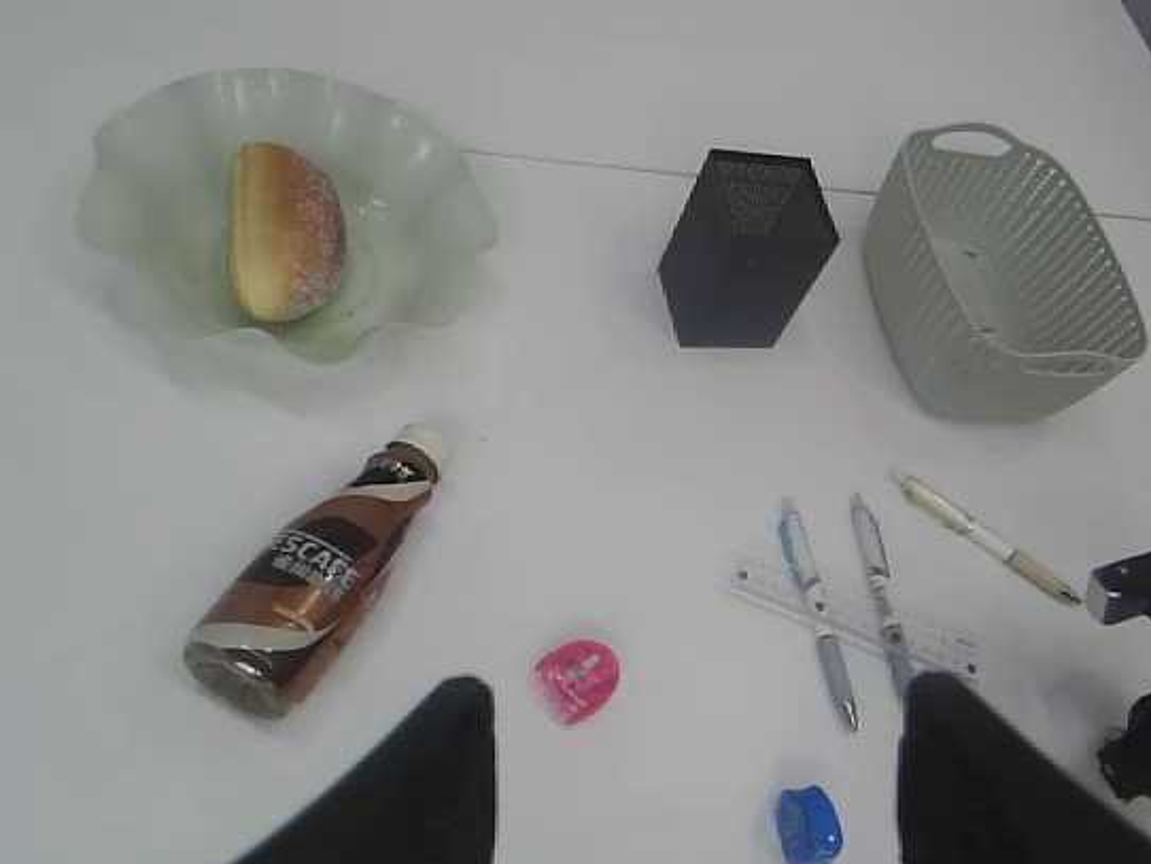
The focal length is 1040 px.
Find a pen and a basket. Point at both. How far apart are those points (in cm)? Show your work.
Pen: pixel (791, 525), depth ≈ 64.3 cm
Basket: pixel (1007, 308), depth ≈ 82.4 cm
Offset across the image ≈ 24.9 cm
Depth offset = 82.4 − 64.3 = 18.1 cm
Straight-line distance = √(offset across the image² + depth offset²) = √(24.9² + 18.1²) = 30.8 cm
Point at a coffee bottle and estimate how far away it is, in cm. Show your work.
Location: (289, 614)
Opposite edges: (222, 695), (440, 437)
Span in pixels = √((440 − 222)² + (695 − 437)²) = 338 px
Physical span ≈ 16.5 cm
Depth = focal length × physical span ÷ span in pixels = 1040 × 16.5 ÷ 338 = 50.8 cm
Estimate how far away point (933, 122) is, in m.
0.93
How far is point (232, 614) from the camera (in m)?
0.46
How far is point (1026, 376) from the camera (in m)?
0.68
